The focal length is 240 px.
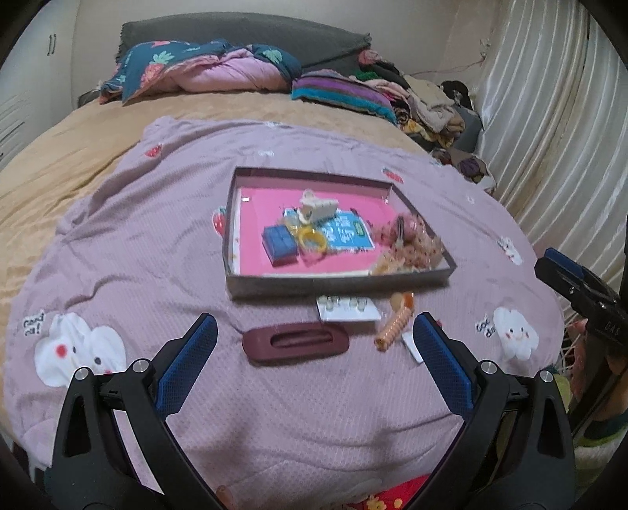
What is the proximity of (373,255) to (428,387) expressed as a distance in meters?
0.194

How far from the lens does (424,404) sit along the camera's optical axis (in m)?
0.192

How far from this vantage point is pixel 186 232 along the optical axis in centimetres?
28.3

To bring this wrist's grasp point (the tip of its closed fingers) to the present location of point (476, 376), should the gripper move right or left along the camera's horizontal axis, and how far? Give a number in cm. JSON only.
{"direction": "right", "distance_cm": 5.7}

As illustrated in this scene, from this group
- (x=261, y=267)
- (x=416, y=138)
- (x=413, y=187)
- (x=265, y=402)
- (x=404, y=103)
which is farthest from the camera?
(x=416, y=138)

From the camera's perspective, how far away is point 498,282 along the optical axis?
362 millimetres

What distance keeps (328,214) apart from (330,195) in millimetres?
86

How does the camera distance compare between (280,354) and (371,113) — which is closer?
(280,354)

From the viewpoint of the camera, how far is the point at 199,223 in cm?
29.9

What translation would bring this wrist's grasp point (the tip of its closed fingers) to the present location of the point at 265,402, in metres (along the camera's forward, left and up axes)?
(0.041, 0.040, -0.093)

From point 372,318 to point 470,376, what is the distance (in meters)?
0.178

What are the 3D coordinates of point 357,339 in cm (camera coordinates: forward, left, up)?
(23.7, -4.6, -9.4)

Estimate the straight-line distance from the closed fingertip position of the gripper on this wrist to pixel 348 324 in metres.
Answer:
0.132

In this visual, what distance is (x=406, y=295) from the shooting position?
0.273m

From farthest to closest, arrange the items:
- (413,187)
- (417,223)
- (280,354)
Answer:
(413,187) → (417,223) → (280,354)

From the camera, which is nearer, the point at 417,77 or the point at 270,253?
the point at 270,253

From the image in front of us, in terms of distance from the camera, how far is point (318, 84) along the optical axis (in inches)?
40.98

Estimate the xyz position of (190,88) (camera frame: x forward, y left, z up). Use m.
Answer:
(0.900, 0.623, 0.819)

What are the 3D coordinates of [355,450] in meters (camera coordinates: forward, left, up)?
(0.153, -0.036, -0.174)

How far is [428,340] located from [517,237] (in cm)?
69.2

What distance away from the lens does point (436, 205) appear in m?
0.512

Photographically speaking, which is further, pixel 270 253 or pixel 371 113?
pixel 371 113

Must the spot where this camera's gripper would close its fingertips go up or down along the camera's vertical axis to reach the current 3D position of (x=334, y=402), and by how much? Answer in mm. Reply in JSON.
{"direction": "down", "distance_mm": 101}

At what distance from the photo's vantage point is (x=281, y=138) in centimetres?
57.2

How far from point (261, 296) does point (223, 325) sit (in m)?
0.052

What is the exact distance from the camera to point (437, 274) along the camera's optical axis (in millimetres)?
297

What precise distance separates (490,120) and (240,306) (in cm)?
219.0
